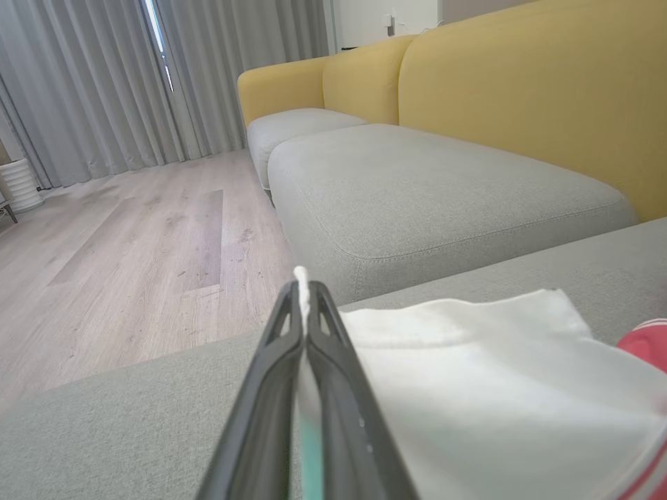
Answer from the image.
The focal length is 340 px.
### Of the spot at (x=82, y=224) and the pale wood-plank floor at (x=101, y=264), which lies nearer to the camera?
the pale wood-plank floor at (x=101, y=264)

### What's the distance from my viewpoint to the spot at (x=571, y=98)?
0.74 meters

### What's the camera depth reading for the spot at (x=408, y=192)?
0.65 meters

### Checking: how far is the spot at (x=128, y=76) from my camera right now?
2.86 meters

